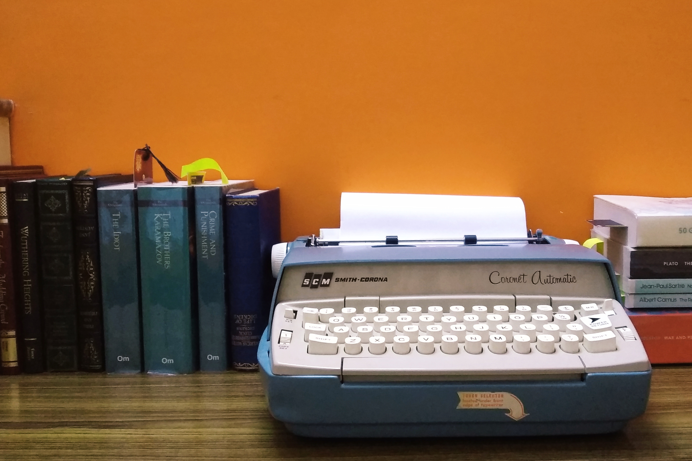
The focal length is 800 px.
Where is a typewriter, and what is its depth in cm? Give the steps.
Position in the image: (449, 340)
Edge pixels: (264, 335), (643, 349)
Apparent size = √((643 − 264)² + (349 − 335)²) = 379 px
True size ≈ 34.6 cm
Depth = focal length × true size / apparent size = 800 × 34.6 / 379 = 73.0 cm
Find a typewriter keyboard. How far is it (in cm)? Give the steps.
Position in the image: (454, 338)
Edge pixels: (271, 338), (637, 338)
Apparent size = 637 − 271 = 366 px
True size ≈ 33.5 cm
Depth = focal length × true size / apparent size = 800 × 33.5 / 366 = 73.2 cm
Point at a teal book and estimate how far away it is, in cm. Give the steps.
Position in the image: (168, 278)
Edge pixels: (164, 184), (171, 373)
Apparent size = √((171 − 164)² + (373 − 184)²) = 189 px
True size ≈ 21.0 cm
Depth = focal length × true size / apparent size = 800 × 21.0 / 189 = 88.9 cm
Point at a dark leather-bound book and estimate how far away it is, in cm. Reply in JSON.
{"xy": [3, 273], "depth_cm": 89.3}
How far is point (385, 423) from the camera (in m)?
0.710
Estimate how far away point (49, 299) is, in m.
0.903
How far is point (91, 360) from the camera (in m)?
0.909
